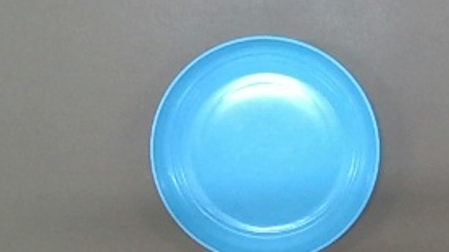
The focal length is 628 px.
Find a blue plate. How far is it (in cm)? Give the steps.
Pixel: (264, 149)
Edges: (151, 150), (380, 150)
Size in the image = 380 − 151 = 229 px
True size ≈ 19.9 cm
Depth = focal length × true size ÷ size in the image = 628 × 19.9 ÷ 229 = 54.6 cm
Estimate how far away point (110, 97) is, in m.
0.563
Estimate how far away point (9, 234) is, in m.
0.574
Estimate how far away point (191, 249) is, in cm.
57.3
